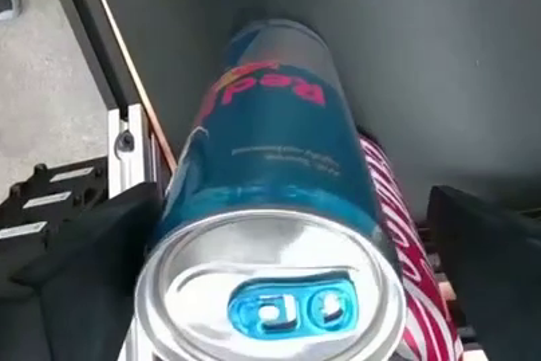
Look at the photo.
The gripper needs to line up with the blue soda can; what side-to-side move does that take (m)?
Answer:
left by 0.008 m
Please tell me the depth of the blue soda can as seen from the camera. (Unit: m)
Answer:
0.076 m
